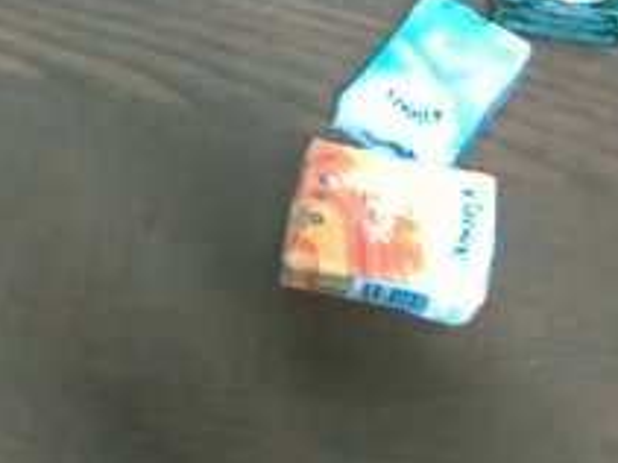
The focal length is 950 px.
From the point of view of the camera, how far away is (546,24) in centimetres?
42.5

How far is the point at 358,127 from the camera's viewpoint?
375 mm

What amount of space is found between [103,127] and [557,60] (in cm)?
20.4

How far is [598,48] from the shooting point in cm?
43.7

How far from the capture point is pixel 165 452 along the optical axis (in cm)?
32.3

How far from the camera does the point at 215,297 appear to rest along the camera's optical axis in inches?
13.88

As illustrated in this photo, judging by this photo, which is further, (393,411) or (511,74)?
(511,74)

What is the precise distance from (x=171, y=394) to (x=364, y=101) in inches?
5.28

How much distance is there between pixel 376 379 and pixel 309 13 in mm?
170

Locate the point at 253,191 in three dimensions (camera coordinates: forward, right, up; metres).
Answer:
(0.376, -0.021, 0.015)

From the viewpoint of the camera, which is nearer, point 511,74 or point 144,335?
point 144,335

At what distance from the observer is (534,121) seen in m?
0.411

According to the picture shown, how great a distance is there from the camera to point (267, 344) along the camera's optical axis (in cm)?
34.6

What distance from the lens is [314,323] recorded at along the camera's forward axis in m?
0.353

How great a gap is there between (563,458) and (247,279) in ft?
0.438

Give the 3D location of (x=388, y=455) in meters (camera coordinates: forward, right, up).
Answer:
(0.332, 0.028, -0.079)

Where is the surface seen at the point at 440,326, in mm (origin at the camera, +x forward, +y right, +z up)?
(359, 50, -36)

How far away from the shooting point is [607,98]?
423 millimetres

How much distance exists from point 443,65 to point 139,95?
12.3 cm

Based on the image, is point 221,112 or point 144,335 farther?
point 221,112

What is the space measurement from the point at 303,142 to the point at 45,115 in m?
0.101
